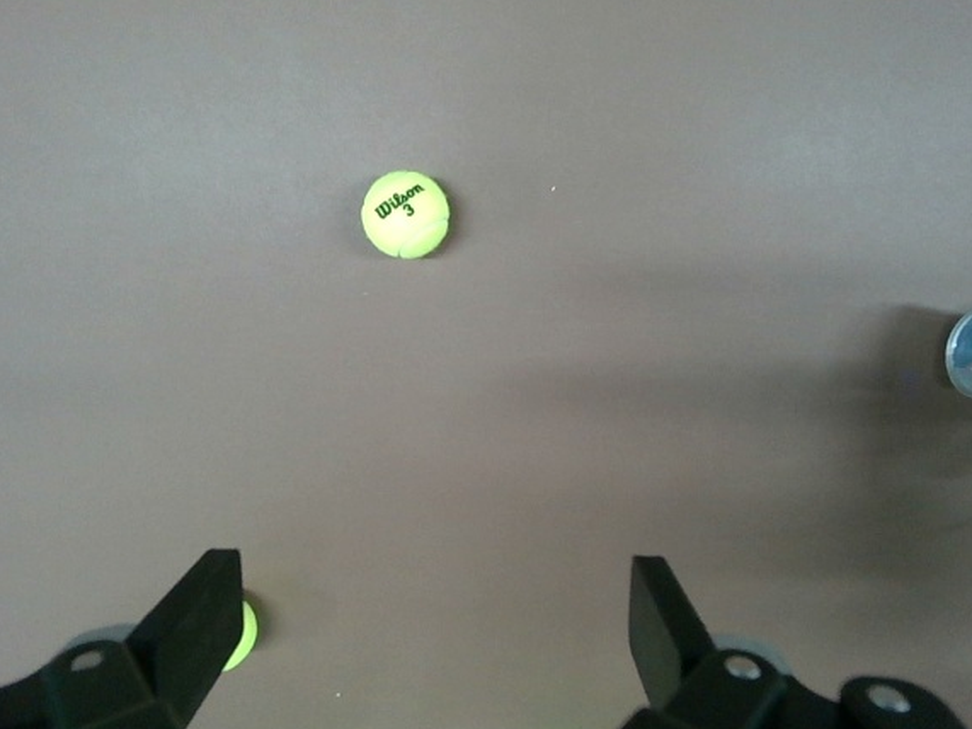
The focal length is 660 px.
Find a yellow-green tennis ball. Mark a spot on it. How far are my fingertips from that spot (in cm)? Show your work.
Where the fingertips would meet: pixel (437, 592), depth ≈ 16.4 cm
Yellow-green tennis ball: pixel (407, 212), depth ≈ 49.6 cm
Forward = object depth − fingertip depth = 49.6 − 16.4 = 33.2 cm
Right of the fingertips ≈ -4.3 cm
Down from the fingertips ≈ -16.0 cm
Total distance = √(forward² + right² + down²) = √(33.2² + (-4.3)² + (-16.0)²) = 37.1 cm
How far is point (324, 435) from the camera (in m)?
0.598
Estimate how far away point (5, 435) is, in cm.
60.2
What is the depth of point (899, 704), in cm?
9.5
